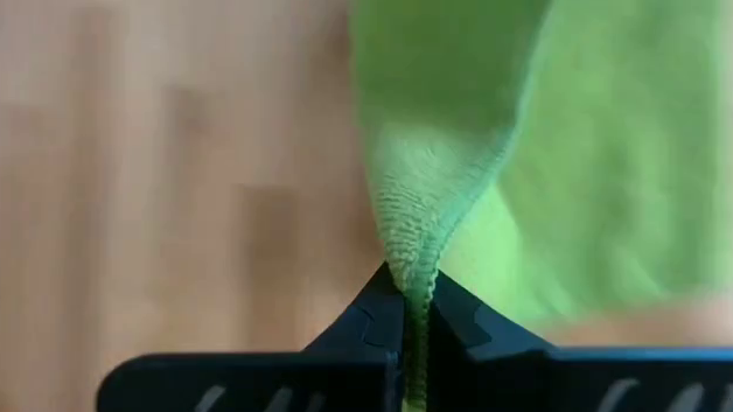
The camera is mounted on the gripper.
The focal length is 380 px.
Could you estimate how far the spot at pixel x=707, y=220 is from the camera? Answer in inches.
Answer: 9.2 inches
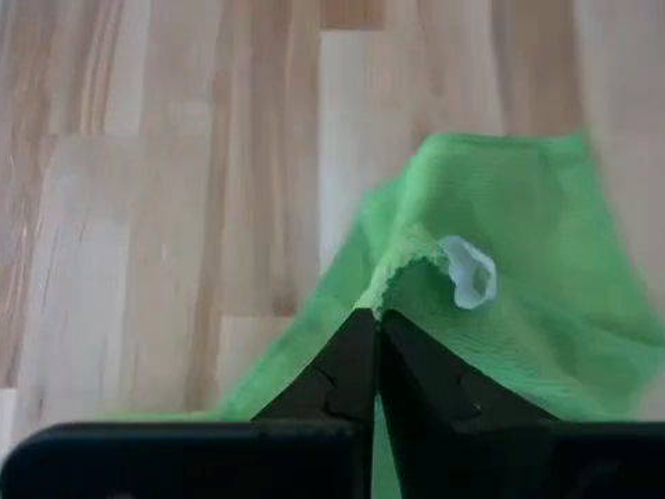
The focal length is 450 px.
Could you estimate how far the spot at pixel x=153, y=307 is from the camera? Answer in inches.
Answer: 7.6 inches
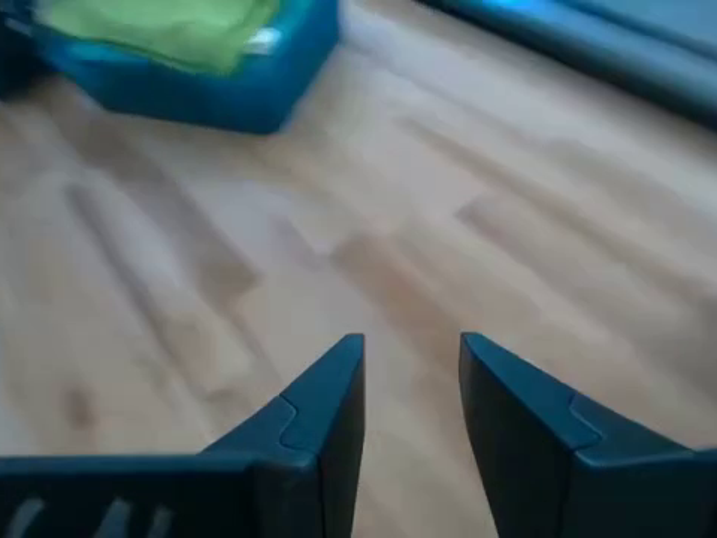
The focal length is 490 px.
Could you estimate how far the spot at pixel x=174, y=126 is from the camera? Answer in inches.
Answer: 19.3 inches
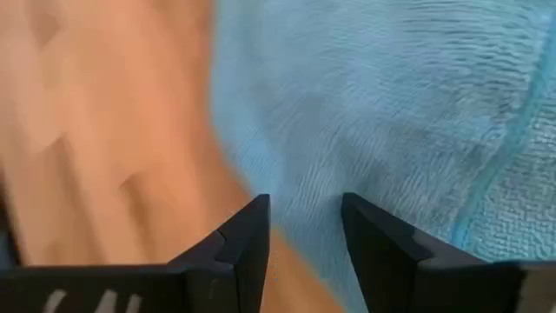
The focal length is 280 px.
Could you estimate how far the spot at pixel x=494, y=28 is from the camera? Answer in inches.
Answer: 3.9 inches
